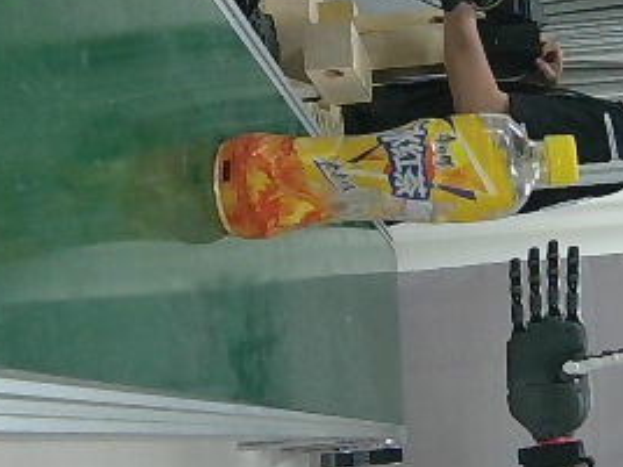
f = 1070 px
**Question:** Work out how far the bottle at column 389, row 173 is from the camera's viewpoint. Give it in cm. Use a full sentence.
**Answer:** The camera is separated from the bottle at column 389, row 173 by 67.5 centimeters.

**Question:** Work out how far the spot at column 108, row 356 is from the camera's viewpoint. Give it in cm. Use a full sentence.
**Answer:** The camera is separated from the spot at column 108, row 356 by 46.5 centimeters.

**Question:** Work out how far the spot at column 242, row 461 is from the camera's viewpoint. Give it in cm. Use a full sentence.
**Answer:** The camera is separated from the spot at column 242, row 461 by 143.9 centimeters.

**Question:** Work out how far the spot at column 296, row 168 is from the camera's viewpoint. Give it in cm. Use a full sentence.
**Answer:** The camera is separated from the spot at column 296, row 168 by 66.2 centimeters.

**Question:** Work out how far the spot at column 366, row 384 is from the camera's viewpoint. Give it in cm. Use a full sentence.
**Answer:** The camera is separated from the spot at column 366, row 384 by 121.7 centimeters.

**Question:** Work out how far the spot at column 49, row 314 is from the camera's viewpoint. Give it in cm. Use a full sentence.
**Answer:** The camera is separated from the spot at column 49, row 314 by 41.1 centimeters.

**Question:** Looking at this photo, what's the depth of the spot at column 152, row 266 (cm)? Use a full sentence.
**Answer:** Relative to the camera, the spot at column 152, row 266 sits at a depth of 53.0 centimeters.

